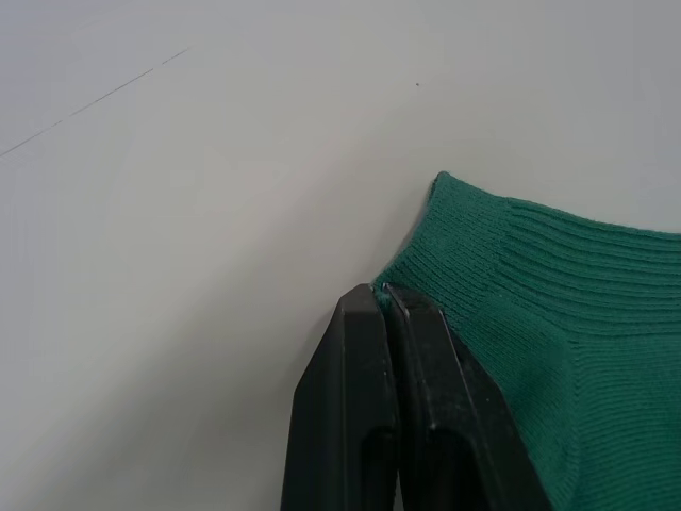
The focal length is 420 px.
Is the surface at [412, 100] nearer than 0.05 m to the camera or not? No.
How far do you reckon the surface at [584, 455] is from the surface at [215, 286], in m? 0.089 m.
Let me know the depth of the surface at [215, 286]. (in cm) 9.9 cm.
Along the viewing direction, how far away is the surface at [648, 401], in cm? 9.5 cm.
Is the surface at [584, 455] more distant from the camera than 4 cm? Yes.
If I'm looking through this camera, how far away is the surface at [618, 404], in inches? 3.7 in.
